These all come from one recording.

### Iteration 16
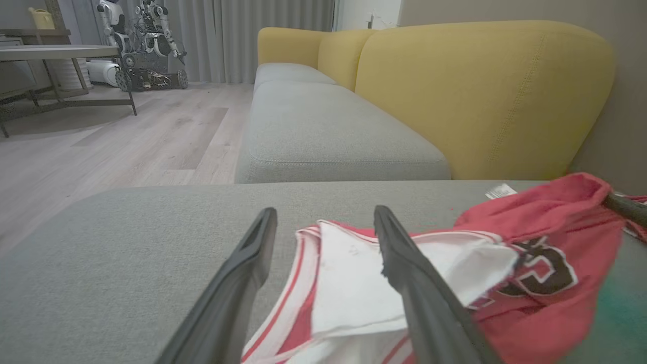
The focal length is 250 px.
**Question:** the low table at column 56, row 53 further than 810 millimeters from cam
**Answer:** yes

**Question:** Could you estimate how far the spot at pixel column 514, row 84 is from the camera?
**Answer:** 544 millimeters

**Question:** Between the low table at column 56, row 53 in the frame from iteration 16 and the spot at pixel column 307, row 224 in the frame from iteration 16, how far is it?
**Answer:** 1898 millimeters


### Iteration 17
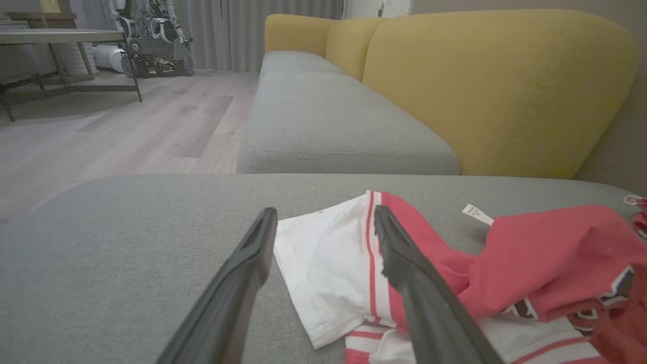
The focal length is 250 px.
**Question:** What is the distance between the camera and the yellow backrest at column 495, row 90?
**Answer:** 585 millimeters

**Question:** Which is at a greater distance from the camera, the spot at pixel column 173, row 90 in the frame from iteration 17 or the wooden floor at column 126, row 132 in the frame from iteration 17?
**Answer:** the spot at pixel column 173, row 90 in the frame from iteration 17

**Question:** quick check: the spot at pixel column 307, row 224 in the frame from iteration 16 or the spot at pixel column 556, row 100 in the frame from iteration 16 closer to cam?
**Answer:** the spot at pixel column 307, row 224 in the frame from iteration 16

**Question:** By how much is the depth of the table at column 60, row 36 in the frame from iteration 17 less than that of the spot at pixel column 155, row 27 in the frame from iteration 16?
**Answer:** 1280 millimeters

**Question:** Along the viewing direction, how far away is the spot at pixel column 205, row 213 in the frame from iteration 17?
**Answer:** 281 millimeters

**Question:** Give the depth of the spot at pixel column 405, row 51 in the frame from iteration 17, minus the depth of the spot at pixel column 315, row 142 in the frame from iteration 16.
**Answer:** 391 millimeters

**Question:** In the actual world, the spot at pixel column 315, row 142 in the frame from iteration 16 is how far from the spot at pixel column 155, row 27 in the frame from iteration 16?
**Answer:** 3047 millimeters

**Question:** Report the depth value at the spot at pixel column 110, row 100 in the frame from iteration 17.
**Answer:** 1766 millimeters

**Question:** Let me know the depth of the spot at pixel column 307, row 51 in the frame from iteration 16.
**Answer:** 2518 millimeters

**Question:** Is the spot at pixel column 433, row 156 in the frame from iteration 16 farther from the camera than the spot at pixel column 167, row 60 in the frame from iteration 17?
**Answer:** no

